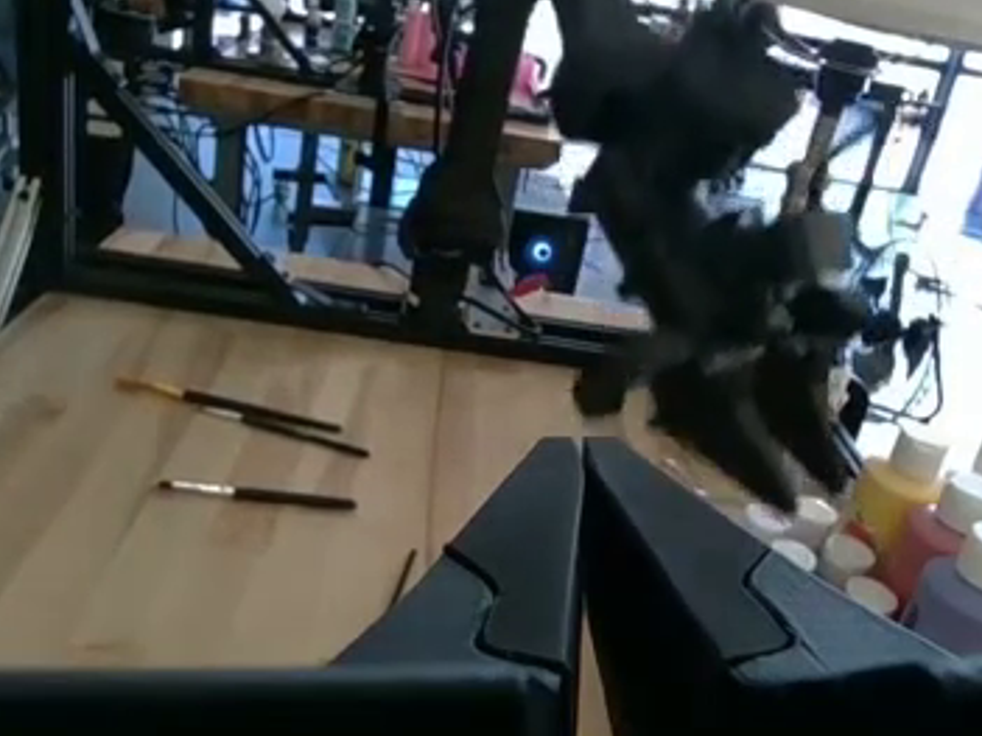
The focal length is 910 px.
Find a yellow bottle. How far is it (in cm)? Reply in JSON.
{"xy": [902, 477], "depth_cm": 50.7}
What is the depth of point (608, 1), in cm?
51.3
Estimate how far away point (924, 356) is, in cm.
292.1
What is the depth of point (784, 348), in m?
0.449
